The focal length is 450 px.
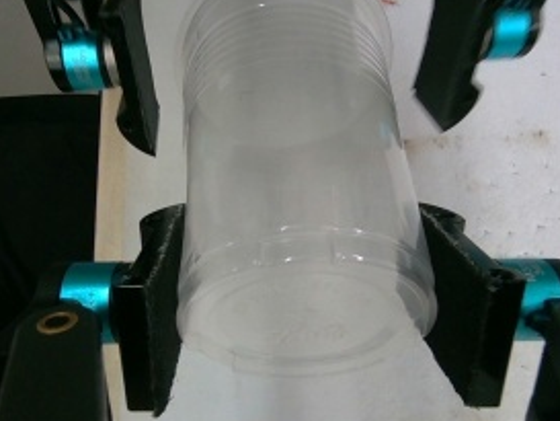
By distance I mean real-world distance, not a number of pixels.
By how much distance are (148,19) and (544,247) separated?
9.24 inches

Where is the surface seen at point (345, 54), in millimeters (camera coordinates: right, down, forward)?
(16, -38, 110)

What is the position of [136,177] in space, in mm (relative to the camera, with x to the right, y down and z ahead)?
(-70, -16, 214)

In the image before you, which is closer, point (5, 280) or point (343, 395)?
point (343, 395)

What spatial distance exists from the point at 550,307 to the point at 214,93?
0.080 m

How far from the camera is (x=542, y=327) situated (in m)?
0.079

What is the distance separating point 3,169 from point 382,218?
34.9 centimetres

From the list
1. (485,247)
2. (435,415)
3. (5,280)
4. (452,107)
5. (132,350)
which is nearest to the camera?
(132,350)

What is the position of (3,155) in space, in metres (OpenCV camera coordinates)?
(-0.223, -0.045, 0.344)

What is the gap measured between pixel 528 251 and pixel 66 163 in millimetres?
324

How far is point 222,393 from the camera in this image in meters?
0.183

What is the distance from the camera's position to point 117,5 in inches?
4.25

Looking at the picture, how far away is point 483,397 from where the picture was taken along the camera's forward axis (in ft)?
0.280

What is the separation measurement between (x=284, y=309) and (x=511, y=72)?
224 mm

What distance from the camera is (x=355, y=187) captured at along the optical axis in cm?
8.8

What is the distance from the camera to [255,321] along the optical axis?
0.289ft

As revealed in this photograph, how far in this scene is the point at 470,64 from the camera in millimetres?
129

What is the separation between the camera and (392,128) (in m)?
0.107

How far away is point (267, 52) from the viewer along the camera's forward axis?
4.08 inches

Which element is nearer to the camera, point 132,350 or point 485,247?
point 132,350

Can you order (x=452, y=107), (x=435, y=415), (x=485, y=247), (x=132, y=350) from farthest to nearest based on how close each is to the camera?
(x=485, y=247) > (x=435, y=415) > (x=452, y=107) > (x=132, y=350)

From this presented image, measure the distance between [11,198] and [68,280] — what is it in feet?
1.013

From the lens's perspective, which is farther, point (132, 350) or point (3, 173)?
point (3, 173)
